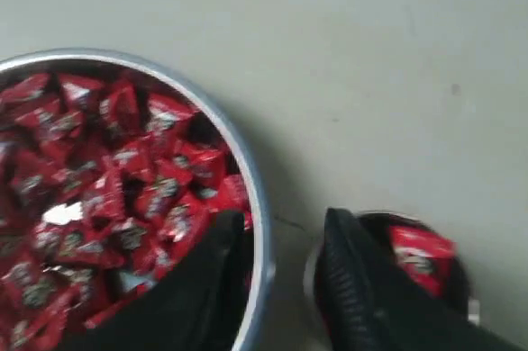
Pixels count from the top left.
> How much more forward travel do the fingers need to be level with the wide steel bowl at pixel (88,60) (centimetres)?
approximately 16.6 centimetres
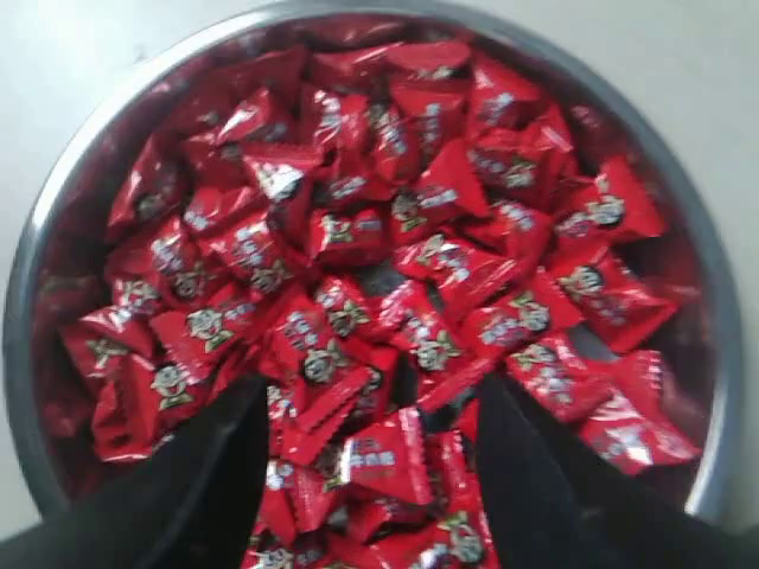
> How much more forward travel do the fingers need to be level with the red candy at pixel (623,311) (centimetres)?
approximately 8.1 centimetres
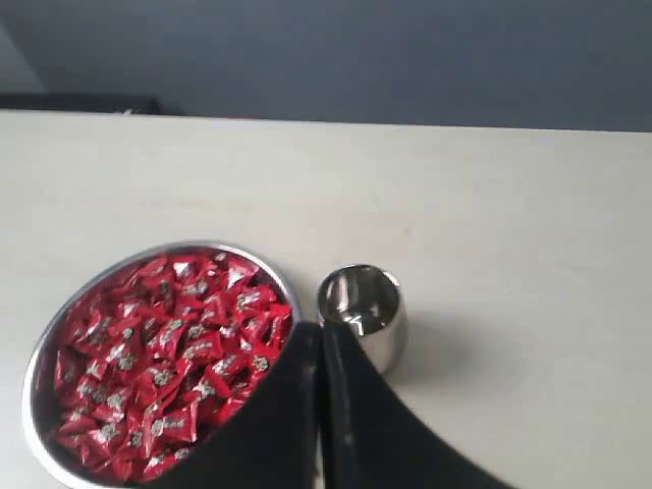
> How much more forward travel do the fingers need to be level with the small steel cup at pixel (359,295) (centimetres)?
approximately 26.7 centimetres
